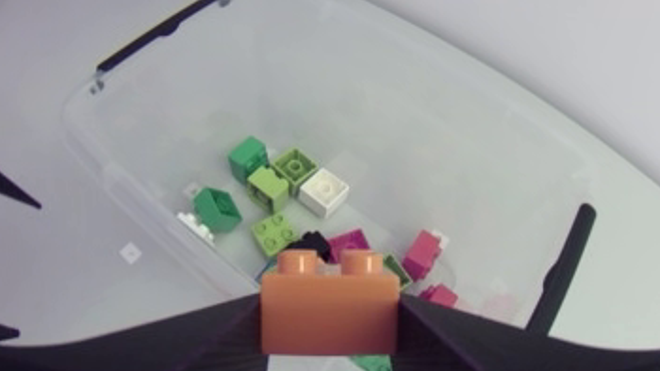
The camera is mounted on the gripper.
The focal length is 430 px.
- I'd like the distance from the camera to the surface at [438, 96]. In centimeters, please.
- 26.4 cm
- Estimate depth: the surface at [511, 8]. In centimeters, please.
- 46.1 cm
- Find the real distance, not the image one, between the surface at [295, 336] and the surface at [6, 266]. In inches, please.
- 15.8 in
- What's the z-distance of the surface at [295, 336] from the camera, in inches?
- 3.6 in
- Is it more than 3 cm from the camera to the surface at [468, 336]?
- yes
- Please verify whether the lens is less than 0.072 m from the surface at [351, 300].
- no
